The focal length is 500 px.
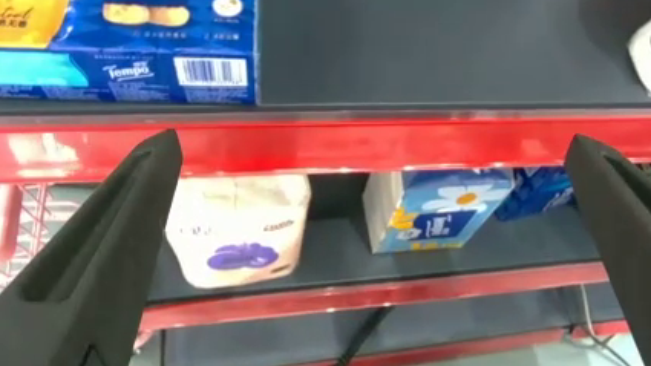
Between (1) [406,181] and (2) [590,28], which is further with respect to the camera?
(1) [406,181]

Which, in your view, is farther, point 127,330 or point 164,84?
point 164,84

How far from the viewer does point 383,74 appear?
0.335 metres

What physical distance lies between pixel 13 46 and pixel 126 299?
0.223m

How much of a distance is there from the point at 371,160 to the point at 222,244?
0.292 meters

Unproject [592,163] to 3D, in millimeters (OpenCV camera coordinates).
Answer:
(60, -4, 111)

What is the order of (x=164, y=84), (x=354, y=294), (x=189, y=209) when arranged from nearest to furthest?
(x=164, y=84), (x=189, y=209), (x=354, y=294)

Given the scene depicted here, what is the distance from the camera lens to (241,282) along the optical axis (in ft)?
2.178

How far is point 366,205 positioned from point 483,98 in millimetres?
401

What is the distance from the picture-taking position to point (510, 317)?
110.6 centimetres

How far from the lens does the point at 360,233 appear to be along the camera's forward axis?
0.725m

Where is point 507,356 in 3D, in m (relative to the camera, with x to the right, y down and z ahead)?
(0.433, 0.411, 1.180)

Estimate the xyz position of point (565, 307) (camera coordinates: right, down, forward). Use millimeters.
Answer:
(549, 284, 1128)

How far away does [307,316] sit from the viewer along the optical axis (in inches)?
41.73

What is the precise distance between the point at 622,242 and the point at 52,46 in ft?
0.881

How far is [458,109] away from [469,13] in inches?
3.69

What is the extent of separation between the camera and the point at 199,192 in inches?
20.70

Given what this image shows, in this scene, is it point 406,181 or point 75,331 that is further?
point 406,181

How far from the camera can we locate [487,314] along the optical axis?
110.4 centimetres

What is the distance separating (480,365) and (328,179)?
2.277 feet

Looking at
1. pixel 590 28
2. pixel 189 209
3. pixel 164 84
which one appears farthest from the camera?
pixel 189 209

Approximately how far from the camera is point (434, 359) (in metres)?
1.115

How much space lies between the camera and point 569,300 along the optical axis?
44.60 inches
